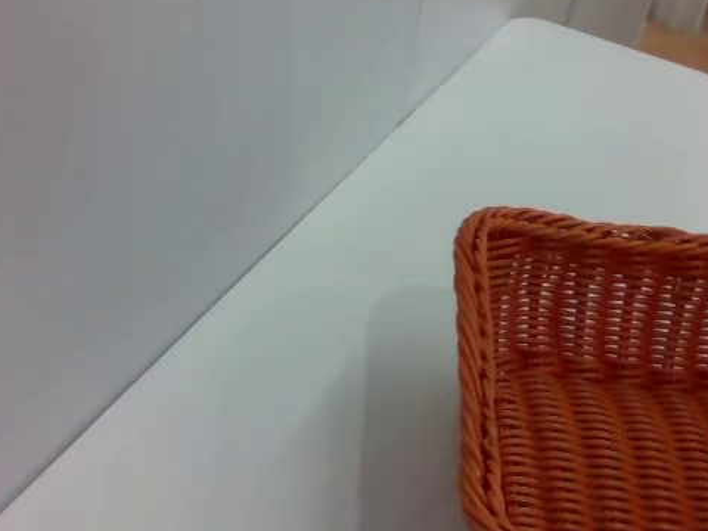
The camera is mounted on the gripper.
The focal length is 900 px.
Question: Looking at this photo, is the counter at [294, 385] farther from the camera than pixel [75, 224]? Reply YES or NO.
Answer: YES

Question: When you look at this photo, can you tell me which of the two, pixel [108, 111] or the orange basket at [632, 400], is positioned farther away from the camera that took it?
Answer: orange basket at [632, 400]

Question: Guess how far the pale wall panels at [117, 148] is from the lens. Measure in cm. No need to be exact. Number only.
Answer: 37

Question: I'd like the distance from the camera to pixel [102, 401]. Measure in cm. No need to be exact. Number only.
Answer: 45

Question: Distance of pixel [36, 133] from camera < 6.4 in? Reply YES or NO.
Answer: NO

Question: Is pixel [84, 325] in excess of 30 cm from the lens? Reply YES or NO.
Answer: YES

